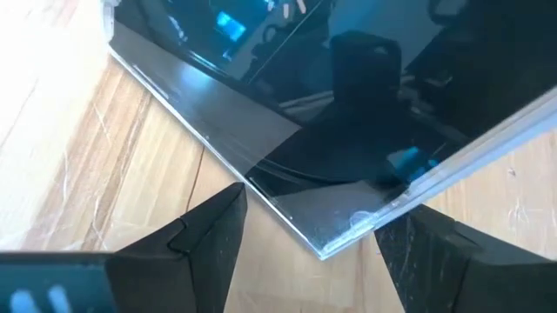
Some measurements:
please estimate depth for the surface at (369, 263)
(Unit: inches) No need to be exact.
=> 4 in.
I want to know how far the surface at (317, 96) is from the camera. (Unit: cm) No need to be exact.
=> 7 cm.
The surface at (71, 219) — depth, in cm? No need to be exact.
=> 9 cm.
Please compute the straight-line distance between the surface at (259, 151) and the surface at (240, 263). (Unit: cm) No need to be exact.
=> 4 cm.
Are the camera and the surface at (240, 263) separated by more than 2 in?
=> Yes.
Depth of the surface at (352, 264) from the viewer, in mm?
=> 99 mm.
